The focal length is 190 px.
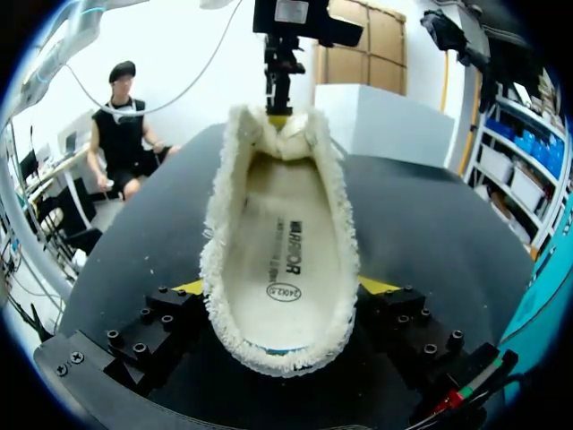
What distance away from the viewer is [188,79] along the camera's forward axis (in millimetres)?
1106

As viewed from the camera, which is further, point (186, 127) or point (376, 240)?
point (186, 127)

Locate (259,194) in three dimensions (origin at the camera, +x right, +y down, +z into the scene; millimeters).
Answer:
(-25, -16, 165)

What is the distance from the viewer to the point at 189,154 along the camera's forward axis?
33.9 cm

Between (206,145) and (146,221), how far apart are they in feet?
0.90

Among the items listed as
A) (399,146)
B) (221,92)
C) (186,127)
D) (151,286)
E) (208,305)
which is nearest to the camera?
(208,305)

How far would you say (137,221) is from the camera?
0.17 m

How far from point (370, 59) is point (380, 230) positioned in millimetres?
1559

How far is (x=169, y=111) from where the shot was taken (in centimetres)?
122.7

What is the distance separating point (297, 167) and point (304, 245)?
0.317ft

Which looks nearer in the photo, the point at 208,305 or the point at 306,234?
the point at 208,305

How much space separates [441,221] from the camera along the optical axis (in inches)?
7.29

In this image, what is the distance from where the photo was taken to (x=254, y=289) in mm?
95

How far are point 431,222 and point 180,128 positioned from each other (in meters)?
1.74

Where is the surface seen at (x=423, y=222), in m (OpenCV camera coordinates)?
(0.160, 0.012, 0.182)

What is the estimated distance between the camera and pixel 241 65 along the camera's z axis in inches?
42.91

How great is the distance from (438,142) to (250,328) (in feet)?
1.67

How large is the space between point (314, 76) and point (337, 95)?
1064mm

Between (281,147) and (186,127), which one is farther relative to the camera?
(186,127)

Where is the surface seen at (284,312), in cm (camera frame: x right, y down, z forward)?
(-0.1, 4.9, 8.4)

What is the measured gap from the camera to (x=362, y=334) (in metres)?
0.09

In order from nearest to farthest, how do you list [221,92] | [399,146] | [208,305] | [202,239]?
[208,305] < [202,239] < [399,146] < [221,92]

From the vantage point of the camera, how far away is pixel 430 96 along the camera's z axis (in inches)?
46.98
